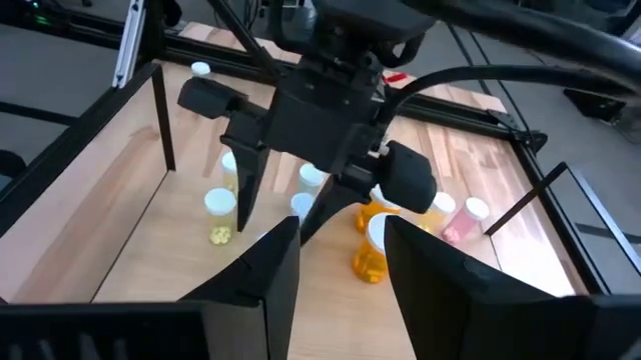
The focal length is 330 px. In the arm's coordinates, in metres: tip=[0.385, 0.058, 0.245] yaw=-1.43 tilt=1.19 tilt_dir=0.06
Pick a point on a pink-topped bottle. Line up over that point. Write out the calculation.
Pink-topped bottle: at (473, 213)
Going straight down, the gripper lands: below the picture
Gap right in the picture ≈ 0.188 m
Gap up in the picture ≈ 0.160 m
Picture right, in the arm's axes = (cos(yaw), sin(yaw)) = (cos(-1.43), sin(-1.43)) = (0.140, -0.990)
Picture up, in the arm's axes = (-sin(yaw), cos(yaw)) = (0.990, 0.140)
Move = gap right × picture right + gap up × picture up = 0.188 × (0.140, -0.990) + 0.160 × (0.990, 0.140) = (0.185, -0.164) m
New position = tip + move = (0.385, 0.058) + (0.185, -0.164) = (0.570, -0.106) m
Distance to move = √(0.185² + (-0.164)²) = 0.247 m
Already lined up (within 0.02 m)? 0.247 ≥ 0.02, so no
